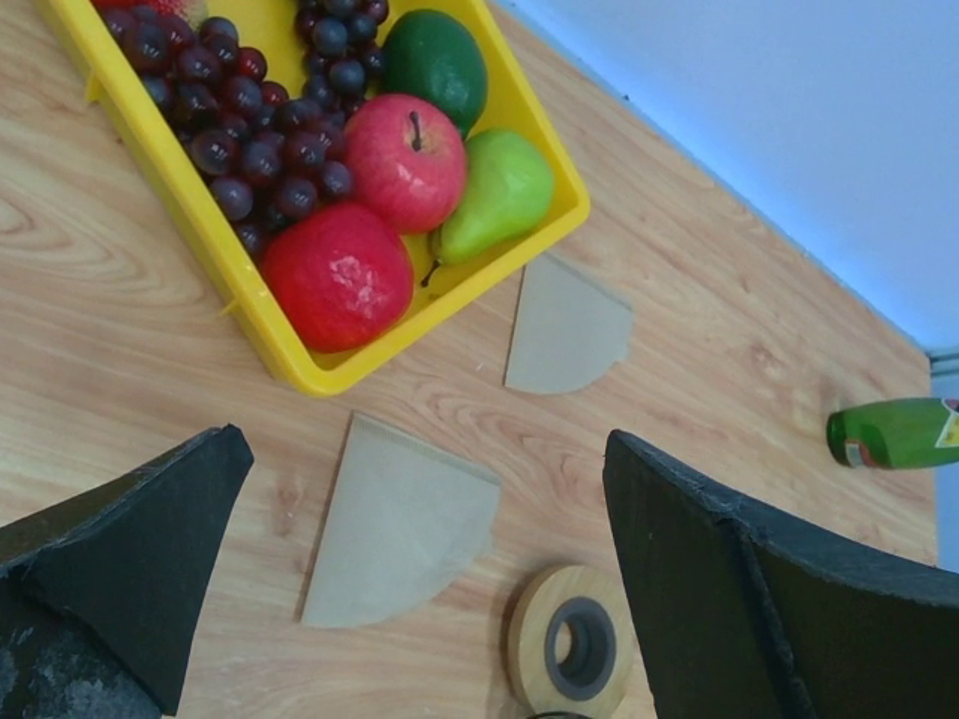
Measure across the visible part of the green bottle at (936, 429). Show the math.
Actual size ≈ 6.0 cm
Opposite edges: (935, 399), (938, 464)
Apparent size = sqrt((938 - 935)^2 + (464 - 399)^2) = 65 px
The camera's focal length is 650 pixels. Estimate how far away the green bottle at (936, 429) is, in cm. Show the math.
Distance from the camera = focal length * actual size / apparent size = 650 * 6.0 / 65 = 60.0 cm
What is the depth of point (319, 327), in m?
0.315
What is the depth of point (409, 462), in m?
0.390
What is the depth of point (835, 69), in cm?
51.9
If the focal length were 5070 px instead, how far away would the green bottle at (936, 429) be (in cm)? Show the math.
Distance from the camera = focal length * actual size / apparent size = 5070 * 6.0 / 65 = 468.0 cm
